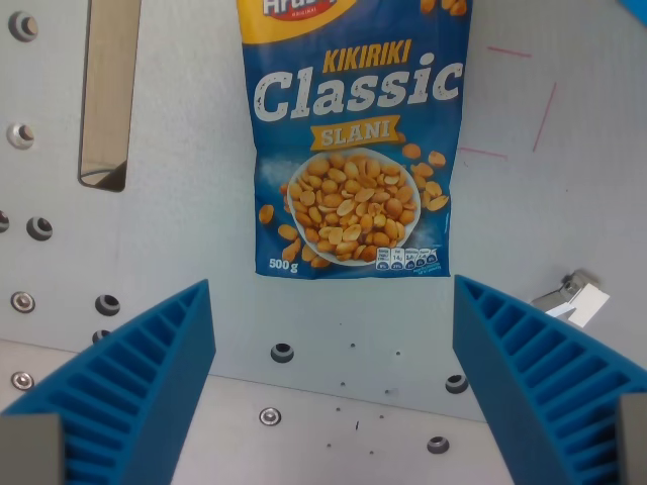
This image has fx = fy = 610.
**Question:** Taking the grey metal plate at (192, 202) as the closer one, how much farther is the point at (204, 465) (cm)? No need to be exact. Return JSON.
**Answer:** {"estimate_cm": 12}

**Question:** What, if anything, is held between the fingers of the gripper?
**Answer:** Nothing

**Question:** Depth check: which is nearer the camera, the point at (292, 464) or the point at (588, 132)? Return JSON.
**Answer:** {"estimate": "point at (588, 132)"}

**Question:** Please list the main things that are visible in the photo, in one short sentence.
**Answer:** A blue and yellow bag of peanuts, a small metal fitting with a white tab, and two blue gripper fingers are visible on a pale surface with holes and a slot.

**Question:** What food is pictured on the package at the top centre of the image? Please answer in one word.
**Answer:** Peanuts

